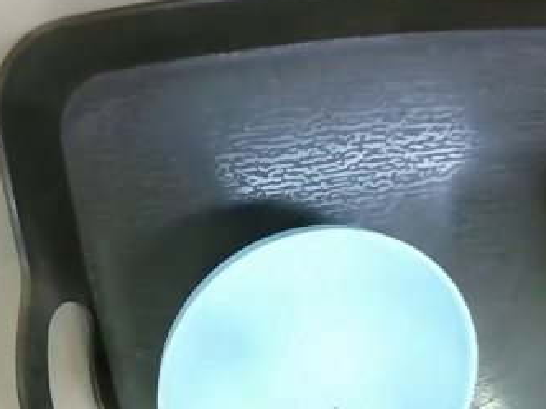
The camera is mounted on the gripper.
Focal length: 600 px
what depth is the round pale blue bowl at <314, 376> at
Its depth is about 0.21 m.
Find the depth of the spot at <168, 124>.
Around 0.23 m.
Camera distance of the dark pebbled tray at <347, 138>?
Looks like 0.24 m.
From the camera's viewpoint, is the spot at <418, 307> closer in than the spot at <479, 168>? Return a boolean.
true
